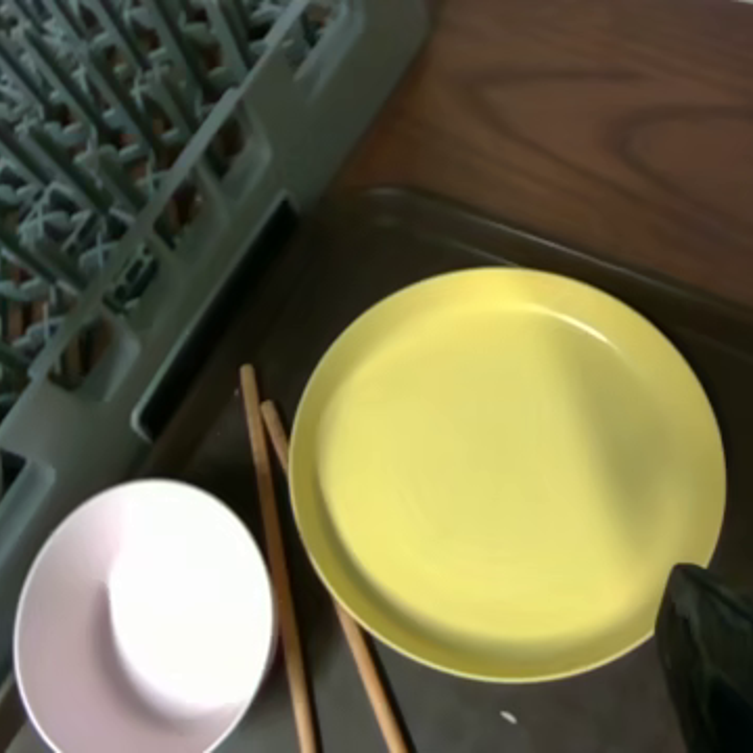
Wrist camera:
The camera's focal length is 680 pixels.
<question>How far from the tips of my gripper is the bowl at (145, 605)?
[a] 0.183 m [b] 0.265 m</question>
<answer>[b] 0.265 m</answer>
<question>Relative to my gripper, is the yellow plate at (509, 457) on the left or the right?
[a] left [b] right</question>
<answer>[b] right</answer>
<question>How far must you still advance to be level with the yellow plate at (509, 457)?
[a] 0.200 m [b] 0.103 m</question>
<answer>[a] 0.200 m</answer>
